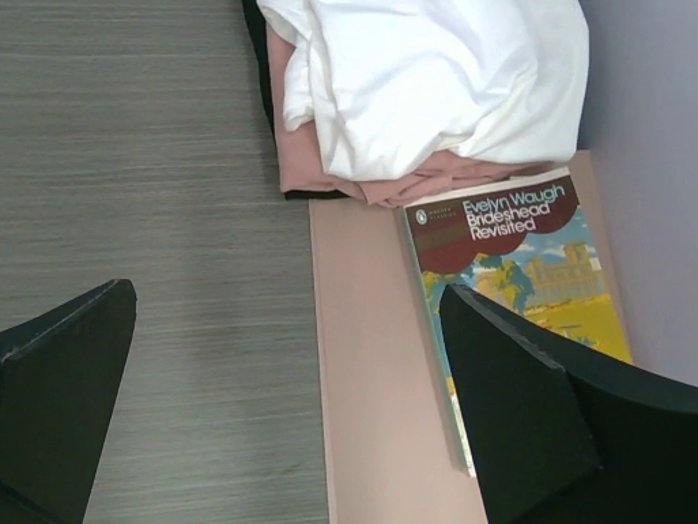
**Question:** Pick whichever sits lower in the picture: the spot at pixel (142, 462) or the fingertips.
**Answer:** the spot at pixel (142, 462)

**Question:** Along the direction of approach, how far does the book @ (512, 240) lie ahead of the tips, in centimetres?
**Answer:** 16.1

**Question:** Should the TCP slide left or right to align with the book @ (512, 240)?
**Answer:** right

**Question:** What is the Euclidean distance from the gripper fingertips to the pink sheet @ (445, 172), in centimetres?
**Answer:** 27.2

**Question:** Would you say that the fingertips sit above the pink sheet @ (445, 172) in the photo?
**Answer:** no

